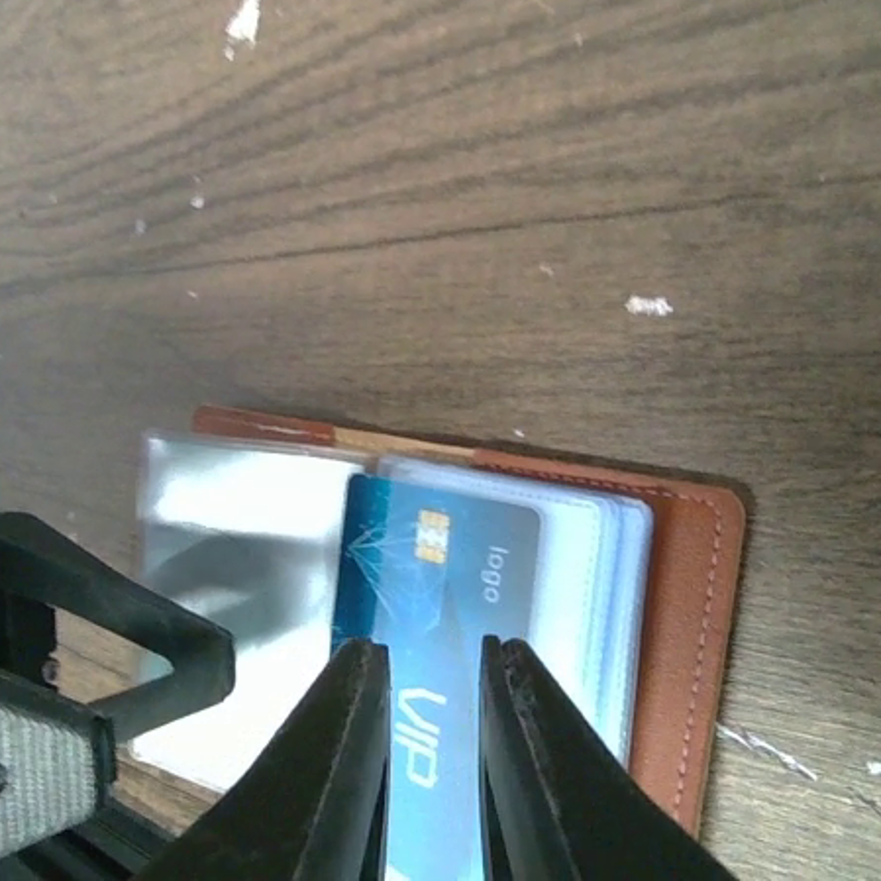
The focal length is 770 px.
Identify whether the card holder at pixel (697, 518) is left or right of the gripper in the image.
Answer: Right.
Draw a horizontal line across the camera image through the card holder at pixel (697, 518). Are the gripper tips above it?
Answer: No.
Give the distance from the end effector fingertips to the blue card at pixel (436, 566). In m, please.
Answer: 0.073 meters.
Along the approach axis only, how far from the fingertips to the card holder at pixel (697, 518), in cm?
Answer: 4.9 centimeters.
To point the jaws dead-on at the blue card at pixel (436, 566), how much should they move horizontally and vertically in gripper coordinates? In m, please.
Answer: 0.001 meters right; 0.031 meters down.
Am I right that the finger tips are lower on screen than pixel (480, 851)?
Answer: No.
